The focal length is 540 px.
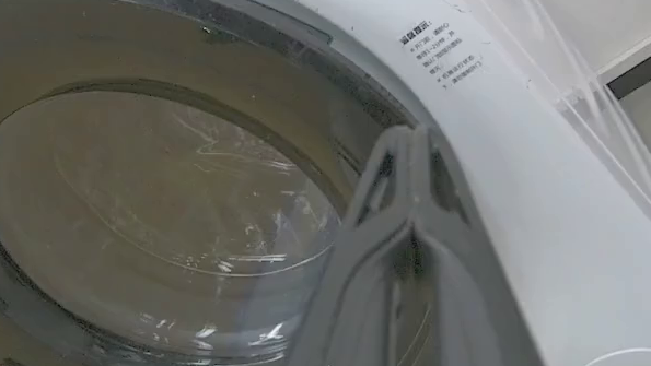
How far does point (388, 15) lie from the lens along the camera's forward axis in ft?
1.00

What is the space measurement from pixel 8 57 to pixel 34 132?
0.374 feet

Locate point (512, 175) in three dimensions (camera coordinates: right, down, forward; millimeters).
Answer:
(129, -5, 364)

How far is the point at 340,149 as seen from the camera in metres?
0.33

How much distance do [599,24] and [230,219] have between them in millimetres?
626

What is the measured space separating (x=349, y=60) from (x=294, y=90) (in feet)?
0.12

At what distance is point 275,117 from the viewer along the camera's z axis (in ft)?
1.08

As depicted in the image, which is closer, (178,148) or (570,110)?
(570,110)

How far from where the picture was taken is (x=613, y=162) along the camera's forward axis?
37.2 centimetres

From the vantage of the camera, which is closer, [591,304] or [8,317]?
[591,304]

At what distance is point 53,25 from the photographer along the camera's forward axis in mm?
318

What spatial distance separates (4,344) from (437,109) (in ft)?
1.51

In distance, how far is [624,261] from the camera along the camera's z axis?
15.77 inches

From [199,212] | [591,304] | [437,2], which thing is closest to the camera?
[437,2]

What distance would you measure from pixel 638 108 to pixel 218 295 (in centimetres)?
69.3

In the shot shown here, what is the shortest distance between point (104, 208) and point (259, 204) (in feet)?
0.48

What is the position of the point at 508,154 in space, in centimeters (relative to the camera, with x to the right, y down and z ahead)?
(12.3, -1.9, 35.3)

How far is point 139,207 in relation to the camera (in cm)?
53.0

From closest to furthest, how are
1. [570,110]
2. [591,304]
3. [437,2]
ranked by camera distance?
[437,2] → [570,110] → [591,304]

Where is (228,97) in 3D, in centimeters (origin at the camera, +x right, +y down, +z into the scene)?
(-5.8, -5.2, 33.2)

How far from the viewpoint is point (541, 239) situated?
399 millimetres

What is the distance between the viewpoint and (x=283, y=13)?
0.959 feet

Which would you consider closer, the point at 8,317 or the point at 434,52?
the point at 434,52
